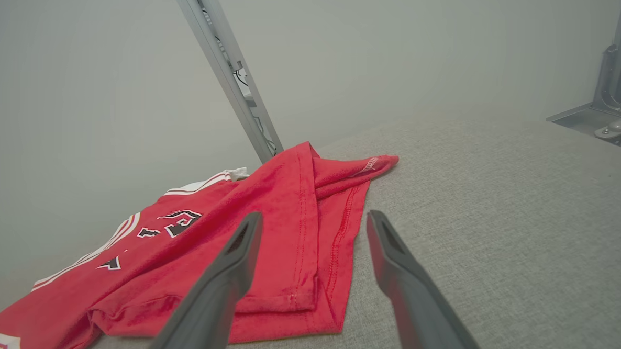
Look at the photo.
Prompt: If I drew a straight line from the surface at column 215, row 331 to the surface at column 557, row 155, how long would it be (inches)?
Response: 11.8

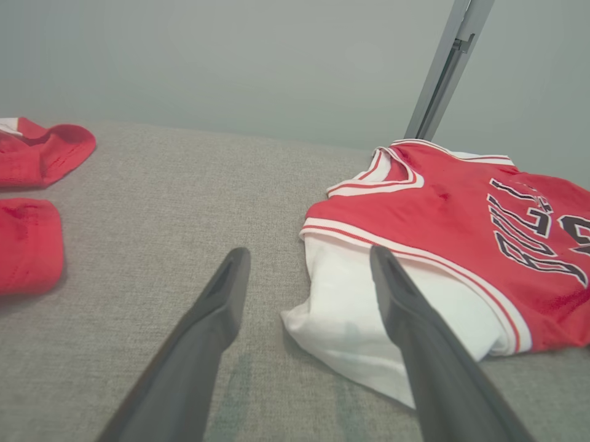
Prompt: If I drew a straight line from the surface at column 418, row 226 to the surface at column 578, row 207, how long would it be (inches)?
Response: 8.8

